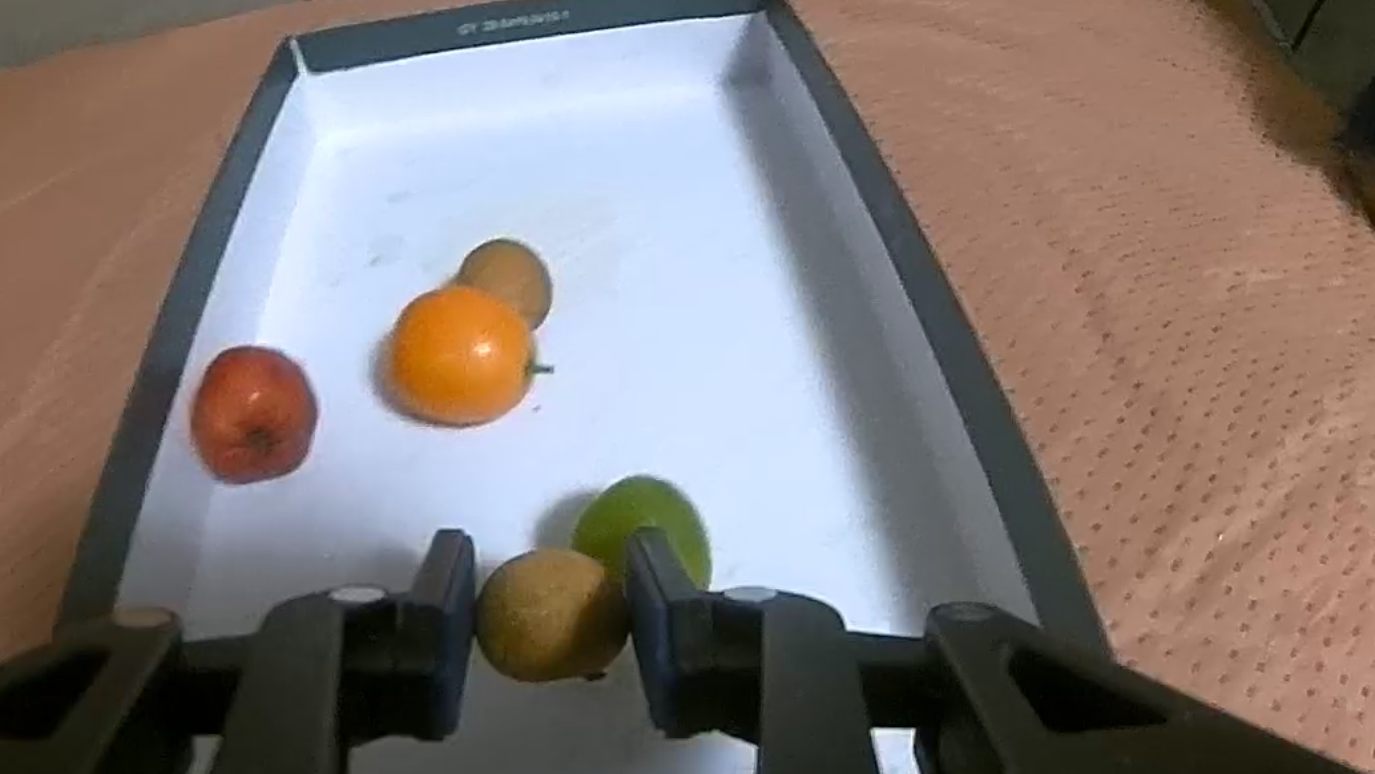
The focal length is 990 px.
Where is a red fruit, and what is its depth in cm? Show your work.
Location: (250, 420)
Endpoints: (254, 347), (254, 480)
Span in the image = 480 - 347 = 133 px
Physical span: about 3.1 cm
Depth = focal length * physical span / span in the image = 990 * 3.1 / 133 = 23.1 cm
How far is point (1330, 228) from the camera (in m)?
0.249
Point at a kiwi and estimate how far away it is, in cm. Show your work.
Location: (553, 619)
Endpoints: (552, 549), (552, 680)
Span in the image = 680 - 549 = 131 px
Physical span: about 1.8 cm
Depth = focal length * physical span / span in the image = 990 * 1.8 / 131 = 13.6 cm
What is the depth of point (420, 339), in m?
0.222
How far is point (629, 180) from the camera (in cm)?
30.9
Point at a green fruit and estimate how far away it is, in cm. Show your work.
Location: (642, 492)
Endpoints: (577, 523), (707, 534)
Span in the image = sqrt((707 - 577)^2 + (534 - 523)^2) = 130 px
Physical span: about 2.5 cm
Depth = focal length * physical span / span in the image = 990 * 2.5 / 130 = 19.0 cm
